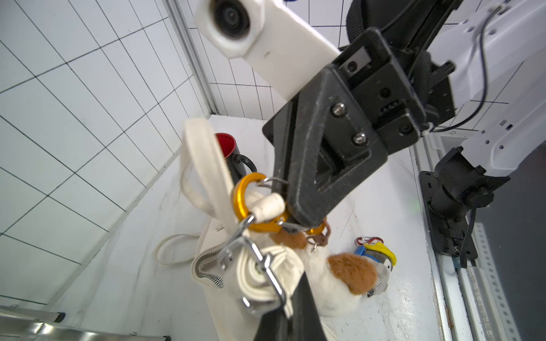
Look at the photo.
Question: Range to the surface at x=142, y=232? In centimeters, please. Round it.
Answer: 45

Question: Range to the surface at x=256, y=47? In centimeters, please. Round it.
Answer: 10

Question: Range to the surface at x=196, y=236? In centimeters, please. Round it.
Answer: 43

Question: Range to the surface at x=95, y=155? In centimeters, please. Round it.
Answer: 43

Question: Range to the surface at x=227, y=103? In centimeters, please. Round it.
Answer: 74

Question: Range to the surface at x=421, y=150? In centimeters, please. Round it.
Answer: 54

